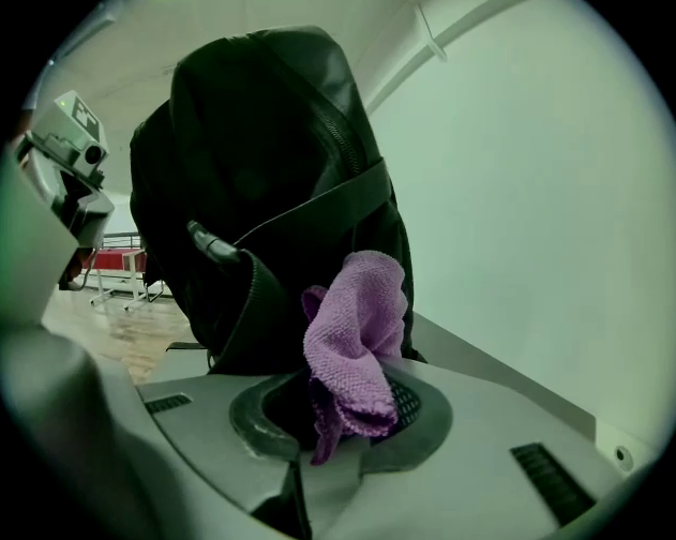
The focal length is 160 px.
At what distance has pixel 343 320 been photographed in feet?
0.25

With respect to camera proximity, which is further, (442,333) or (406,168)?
(406,168)

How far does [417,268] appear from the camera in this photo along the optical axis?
64.6cm

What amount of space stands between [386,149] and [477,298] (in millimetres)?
989

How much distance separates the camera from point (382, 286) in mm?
89

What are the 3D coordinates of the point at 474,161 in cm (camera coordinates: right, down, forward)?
(44.7, -36.5, 37.7)

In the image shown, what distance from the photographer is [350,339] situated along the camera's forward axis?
0.07 metres

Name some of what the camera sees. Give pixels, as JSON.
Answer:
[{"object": "cloth", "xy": [356, 329]}, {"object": "backpack", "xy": [265, 190]}]

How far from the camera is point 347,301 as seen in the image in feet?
0.27

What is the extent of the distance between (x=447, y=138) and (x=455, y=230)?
38.9 centimetres

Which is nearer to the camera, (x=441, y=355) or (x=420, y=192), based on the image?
(x=441, y=355)

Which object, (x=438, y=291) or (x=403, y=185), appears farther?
(x=403, y=185)

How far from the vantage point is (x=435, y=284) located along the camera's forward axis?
0.55 metres

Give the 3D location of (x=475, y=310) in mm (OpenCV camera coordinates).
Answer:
(418, 122, 394)

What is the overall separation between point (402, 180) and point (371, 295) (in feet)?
2.85

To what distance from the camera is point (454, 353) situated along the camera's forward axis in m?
0.37

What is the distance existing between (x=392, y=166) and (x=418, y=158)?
0.700ft

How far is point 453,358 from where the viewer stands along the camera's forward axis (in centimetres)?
34.4
